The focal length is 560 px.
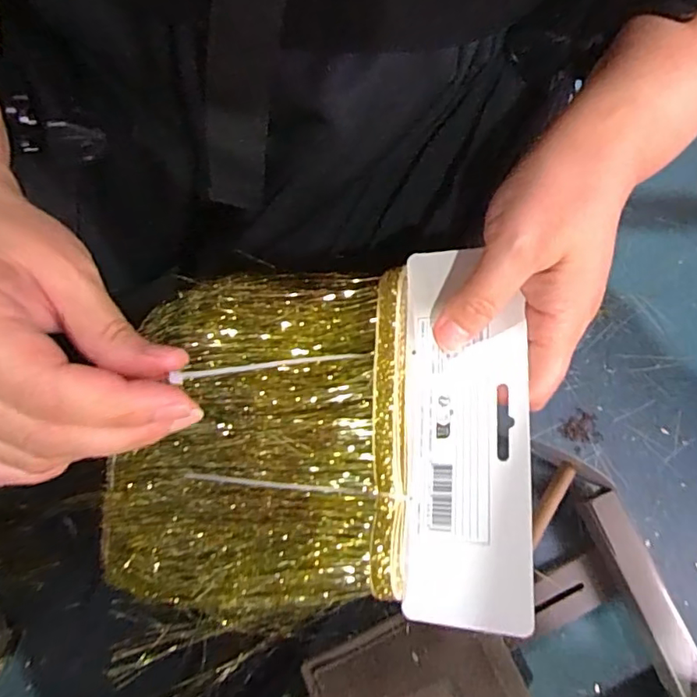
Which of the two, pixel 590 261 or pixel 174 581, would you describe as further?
pixel 174 581

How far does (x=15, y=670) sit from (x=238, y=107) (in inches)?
35.64

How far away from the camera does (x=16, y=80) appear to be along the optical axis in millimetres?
265

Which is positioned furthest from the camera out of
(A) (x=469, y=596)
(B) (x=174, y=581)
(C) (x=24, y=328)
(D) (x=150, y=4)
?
(B) (x=174, y=581)

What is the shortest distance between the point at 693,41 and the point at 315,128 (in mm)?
162

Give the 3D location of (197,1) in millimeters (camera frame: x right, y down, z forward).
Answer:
(-66, -152, 244)

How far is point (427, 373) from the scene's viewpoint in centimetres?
26.0

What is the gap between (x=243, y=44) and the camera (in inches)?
9.85

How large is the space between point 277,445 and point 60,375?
12.0cm

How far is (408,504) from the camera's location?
0.248m

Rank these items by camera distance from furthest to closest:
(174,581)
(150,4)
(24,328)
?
(174,581), (150,4), (24,328)

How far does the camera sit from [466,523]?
235 mm

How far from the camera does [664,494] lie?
0.851 meters

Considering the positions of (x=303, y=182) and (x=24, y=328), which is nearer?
(x=24, y=328)

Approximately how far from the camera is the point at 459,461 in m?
0.244

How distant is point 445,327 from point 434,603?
118 millimetres

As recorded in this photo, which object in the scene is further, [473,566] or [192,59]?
[192,59]

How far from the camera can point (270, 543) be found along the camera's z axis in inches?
10.16

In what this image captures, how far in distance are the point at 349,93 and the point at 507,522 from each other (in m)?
0.203

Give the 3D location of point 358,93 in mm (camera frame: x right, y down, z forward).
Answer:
(5, -119, 262)

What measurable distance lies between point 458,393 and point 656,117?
14.0 centimetres

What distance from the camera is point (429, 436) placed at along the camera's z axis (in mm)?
252

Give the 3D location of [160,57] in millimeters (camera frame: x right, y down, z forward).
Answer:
(-91, -140, 269)
